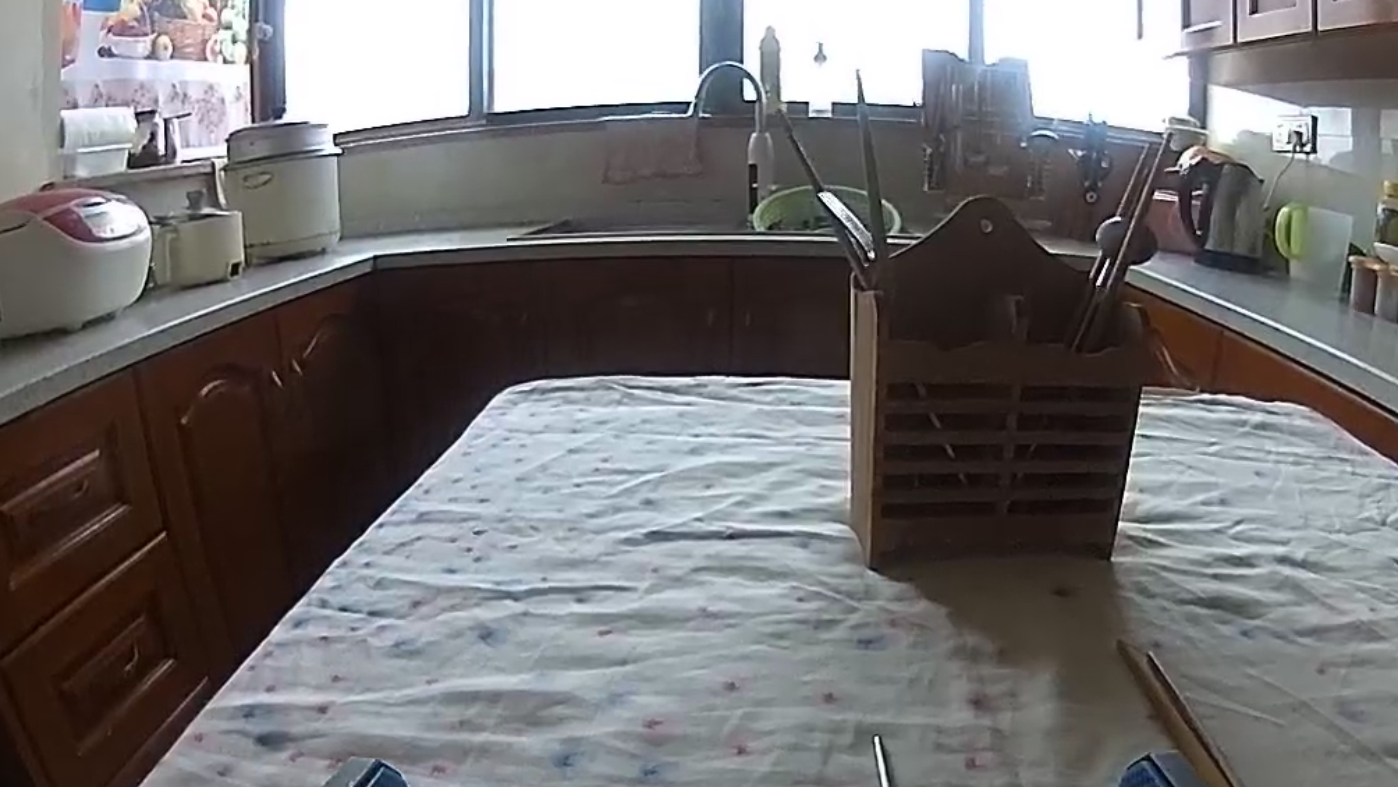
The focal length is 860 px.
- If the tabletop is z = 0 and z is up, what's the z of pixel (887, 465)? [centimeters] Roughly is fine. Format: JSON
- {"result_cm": 5}
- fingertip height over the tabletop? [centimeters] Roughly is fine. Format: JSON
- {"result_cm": 12}
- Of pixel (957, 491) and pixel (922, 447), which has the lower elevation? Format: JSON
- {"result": "pixel (957, 491)"}
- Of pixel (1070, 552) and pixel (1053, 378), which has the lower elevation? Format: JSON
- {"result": "pixel (1070, 552)"}
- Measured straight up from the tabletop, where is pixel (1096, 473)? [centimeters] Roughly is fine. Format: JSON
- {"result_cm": 5}
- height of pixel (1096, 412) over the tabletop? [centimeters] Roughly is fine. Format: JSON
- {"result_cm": 8}
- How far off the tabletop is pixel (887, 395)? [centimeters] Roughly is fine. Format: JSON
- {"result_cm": 9}
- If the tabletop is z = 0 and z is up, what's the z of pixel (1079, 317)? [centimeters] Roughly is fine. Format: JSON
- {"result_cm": 12}
